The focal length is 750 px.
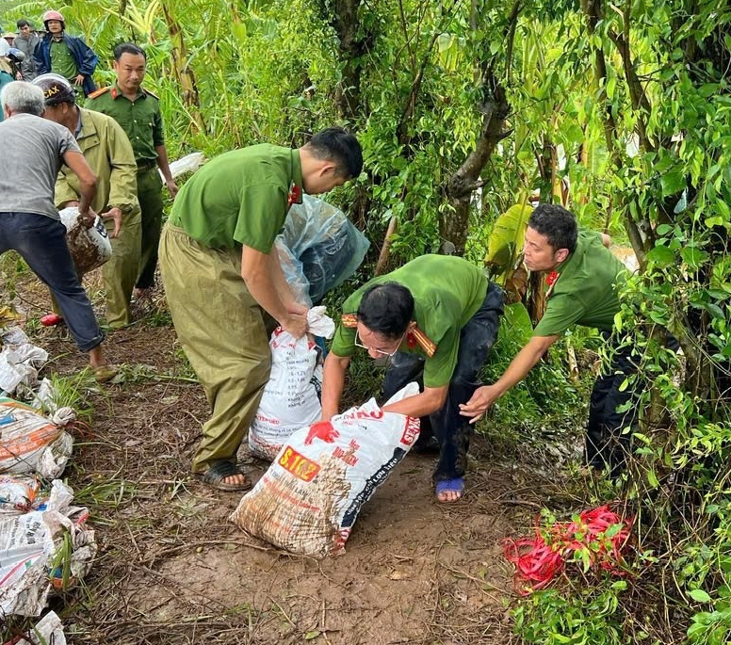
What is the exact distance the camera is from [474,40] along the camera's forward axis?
300 cm

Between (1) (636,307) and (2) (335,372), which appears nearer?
(1) (636,307)

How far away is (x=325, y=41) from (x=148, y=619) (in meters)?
2.75

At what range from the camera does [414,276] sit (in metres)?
2.98

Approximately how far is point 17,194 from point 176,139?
14.6 feet

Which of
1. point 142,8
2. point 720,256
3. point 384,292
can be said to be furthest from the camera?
point 142,8

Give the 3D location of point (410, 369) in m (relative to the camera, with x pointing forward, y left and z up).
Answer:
(3.43, -0.20, -0.21)

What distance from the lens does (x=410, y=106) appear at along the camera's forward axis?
12.1 ft

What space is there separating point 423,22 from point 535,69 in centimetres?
128

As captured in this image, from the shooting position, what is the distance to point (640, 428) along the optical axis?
2624mm

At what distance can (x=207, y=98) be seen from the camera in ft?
29.5

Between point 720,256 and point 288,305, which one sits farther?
point 288,305

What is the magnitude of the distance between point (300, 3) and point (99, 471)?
2.46 meters

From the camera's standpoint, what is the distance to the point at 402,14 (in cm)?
353

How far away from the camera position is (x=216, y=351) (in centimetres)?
331

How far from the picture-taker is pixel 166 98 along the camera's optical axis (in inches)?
318

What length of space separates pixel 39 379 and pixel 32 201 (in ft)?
3.23

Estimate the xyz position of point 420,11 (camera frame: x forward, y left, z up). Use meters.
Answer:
(3.59, -0.27, 1.50)

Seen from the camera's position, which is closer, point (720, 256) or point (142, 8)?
point (720, 256)

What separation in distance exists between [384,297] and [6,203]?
2230 millimetres

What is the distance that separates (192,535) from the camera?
3060mm

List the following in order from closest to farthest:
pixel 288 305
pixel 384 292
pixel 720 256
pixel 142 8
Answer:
pixel 720 256
pixel 384 292
pixel 288 305
pixel 142 8

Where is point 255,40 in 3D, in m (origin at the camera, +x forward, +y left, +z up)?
(5.24, 0.77, 1.98)
